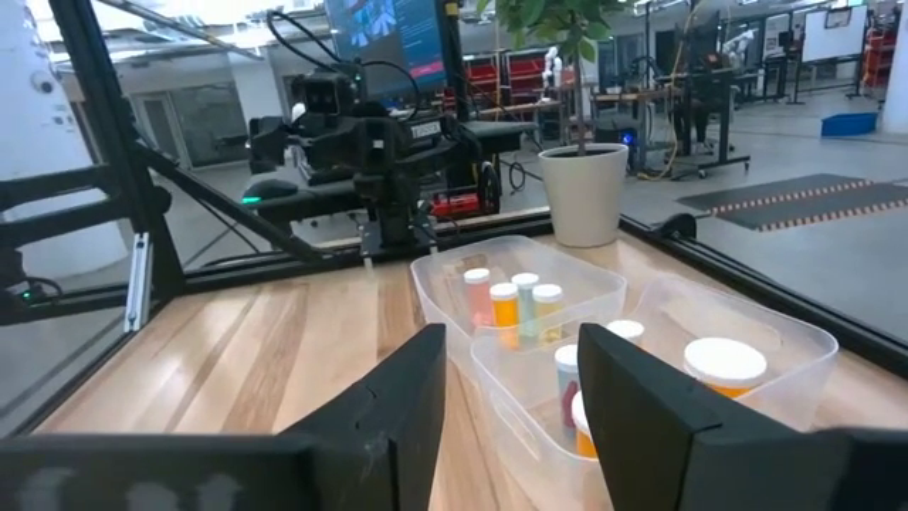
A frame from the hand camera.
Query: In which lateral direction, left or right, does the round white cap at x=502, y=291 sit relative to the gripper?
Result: right
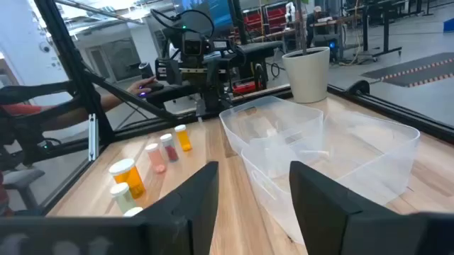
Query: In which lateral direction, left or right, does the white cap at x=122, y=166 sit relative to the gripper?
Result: left
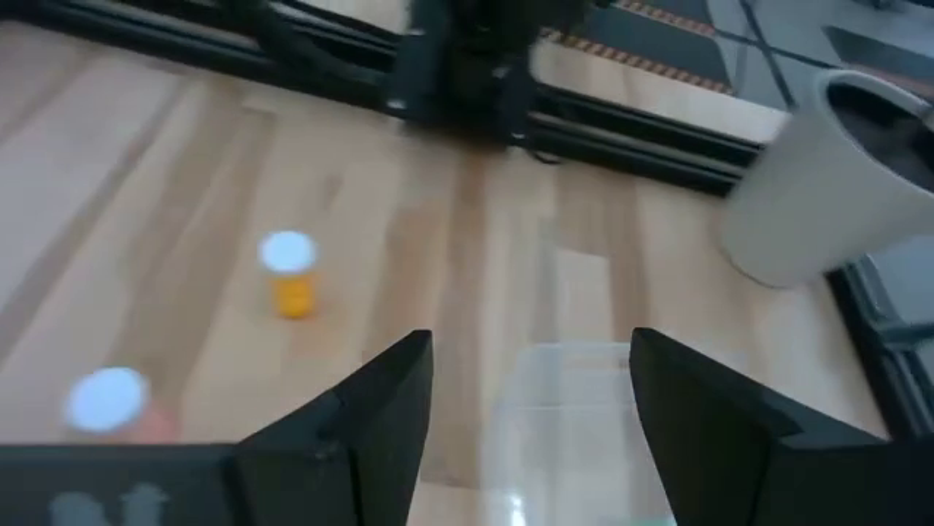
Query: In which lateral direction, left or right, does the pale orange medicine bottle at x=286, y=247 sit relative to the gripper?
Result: left
